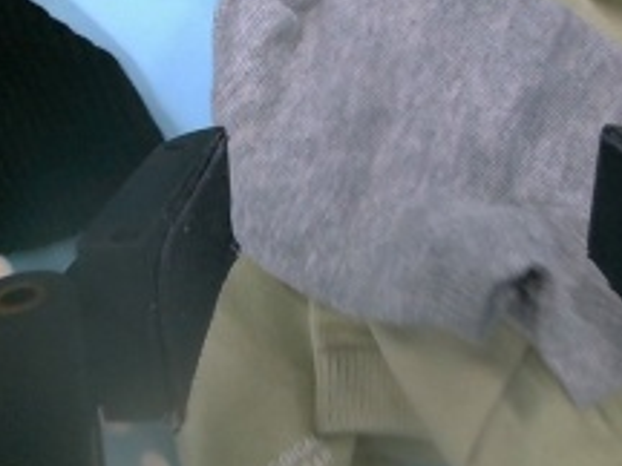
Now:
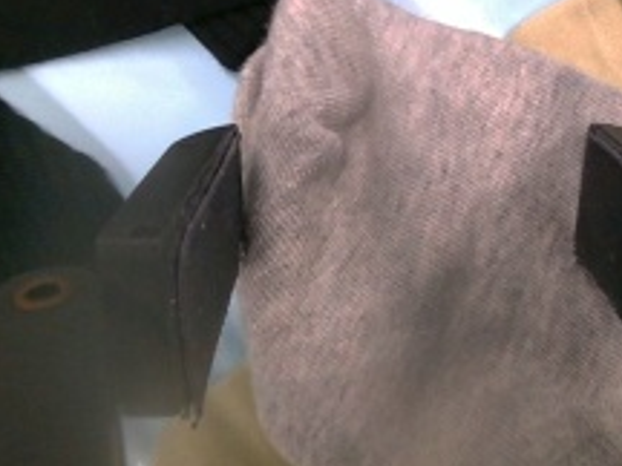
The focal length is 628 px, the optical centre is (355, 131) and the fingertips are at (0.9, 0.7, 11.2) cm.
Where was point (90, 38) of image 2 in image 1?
out of view
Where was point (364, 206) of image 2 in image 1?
[313, 66]
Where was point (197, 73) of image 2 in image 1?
out of view
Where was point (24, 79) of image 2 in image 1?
out of view
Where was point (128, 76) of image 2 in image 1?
out of view
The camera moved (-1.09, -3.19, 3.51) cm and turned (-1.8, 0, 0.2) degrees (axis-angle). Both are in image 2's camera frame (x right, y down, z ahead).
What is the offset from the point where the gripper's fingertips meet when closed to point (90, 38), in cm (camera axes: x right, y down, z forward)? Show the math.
In image 1: out of view, so can't triangulate
Estimated depth ≈ 13.2 cm
Right of the camera = (x − centre x) × depth / focal length = (90 − 355) × 13.2 / 628 = -5.6 cm
Down from the camera = (y − centre y) × depth / focal length = (38 − 131) × 13.2 / 628 = -2.0 cm
From the fingertips = (right, down, depth) − fingertips = (-5.6, -2.0, 13.2) − (0.9, 0.7, 11.2) = (-6.5, -2.7, 2.0) cm
Between the fingers? no
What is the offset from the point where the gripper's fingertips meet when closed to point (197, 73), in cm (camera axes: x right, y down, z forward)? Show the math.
In image 1: out of view, so can't triangulate
Estimated depth ≈ 13.3 cm
Right of the camera = (x − centre x) × depth / focal length = (197 − 355) × 13.3 / 628 = -3.3 cm
Down from the camera = (y − centre y) × depth / focal length = (73 − 131) × 13.3 / 628 = -1.2 cm
From the fingertips = (right, down, depth) − fingertips = (-3.3, -1.2, 13.3) − (0.9, 0.7, 11.2) = (-4.2, -1.9, 2.1) cm
Between the fingers? no
